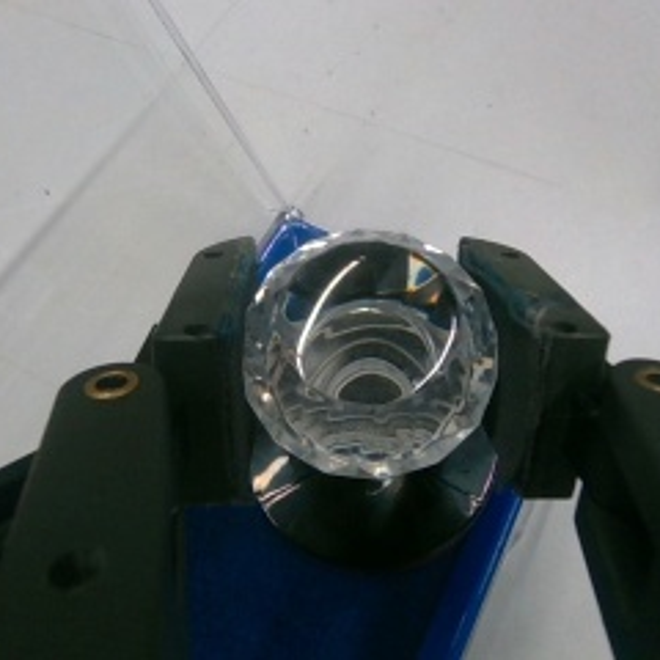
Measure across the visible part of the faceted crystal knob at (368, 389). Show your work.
True size ≈ 4.1 cm
Endpoints: (368, 232), (368, 477)
Size in the image = 477 - 232 = 245 px
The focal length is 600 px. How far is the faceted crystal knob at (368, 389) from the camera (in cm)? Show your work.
Depth = focal length · true size / size in the image = 600 · 4.1 / 245 = 10.0 cm
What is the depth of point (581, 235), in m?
0.171
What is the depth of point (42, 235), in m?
0.183
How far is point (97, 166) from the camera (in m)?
0.193
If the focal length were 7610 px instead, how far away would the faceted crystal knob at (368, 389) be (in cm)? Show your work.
Depth = focal length · true size / size in the image = 7610 · 4.1 / 245 = 127.4 cm
